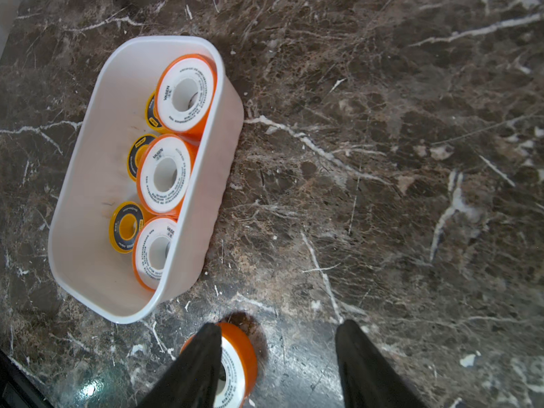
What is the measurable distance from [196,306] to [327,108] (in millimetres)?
234

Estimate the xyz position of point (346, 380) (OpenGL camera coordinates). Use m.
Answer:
(0.028, -0.061, -0.085)

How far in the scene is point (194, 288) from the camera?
0.822 ft

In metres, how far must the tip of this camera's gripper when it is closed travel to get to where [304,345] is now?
0.130

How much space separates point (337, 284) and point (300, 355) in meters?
0.068

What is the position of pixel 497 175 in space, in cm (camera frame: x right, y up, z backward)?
(17.3, 2.0, -17.0)

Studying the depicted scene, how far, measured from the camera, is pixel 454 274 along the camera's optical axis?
17.2cm

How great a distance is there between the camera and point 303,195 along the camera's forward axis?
0.222m

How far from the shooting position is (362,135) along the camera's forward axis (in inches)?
8.27

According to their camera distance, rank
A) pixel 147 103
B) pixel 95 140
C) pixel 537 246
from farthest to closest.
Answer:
pixel 147 103 > pixel 95 140 > pixel 537 246

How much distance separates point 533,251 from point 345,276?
0.431 feet

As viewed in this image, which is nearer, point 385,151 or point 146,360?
point 385,151

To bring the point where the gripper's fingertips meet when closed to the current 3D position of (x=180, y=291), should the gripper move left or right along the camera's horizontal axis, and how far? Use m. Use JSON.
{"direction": "left", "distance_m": 0.089}

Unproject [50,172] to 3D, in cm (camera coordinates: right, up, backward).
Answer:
(-35.0, 4.6, -37.2)

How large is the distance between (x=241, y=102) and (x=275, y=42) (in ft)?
0.257

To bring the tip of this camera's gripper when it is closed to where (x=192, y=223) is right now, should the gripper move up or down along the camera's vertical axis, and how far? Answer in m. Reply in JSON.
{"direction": "up", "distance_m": 0.034}

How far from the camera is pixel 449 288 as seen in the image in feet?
0.564

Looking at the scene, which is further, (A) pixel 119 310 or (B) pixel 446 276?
(A) pixel 119 310

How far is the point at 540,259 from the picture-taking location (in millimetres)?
156

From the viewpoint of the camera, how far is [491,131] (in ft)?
0.576

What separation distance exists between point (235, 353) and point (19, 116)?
1.822 feet

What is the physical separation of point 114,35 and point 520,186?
53.0 centimetres

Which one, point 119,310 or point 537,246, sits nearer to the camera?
point 537,246

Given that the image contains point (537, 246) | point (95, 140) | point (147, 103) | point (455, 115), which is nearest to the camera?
point (537, 246)

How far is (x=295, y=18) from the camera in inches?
9.90

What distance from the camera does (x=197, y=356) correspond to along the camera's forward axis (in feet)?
0.242

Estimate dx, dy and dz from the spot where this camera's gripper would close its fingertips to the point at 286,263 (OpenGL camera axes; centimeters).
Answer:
(1.1, -0.3, -12.3)
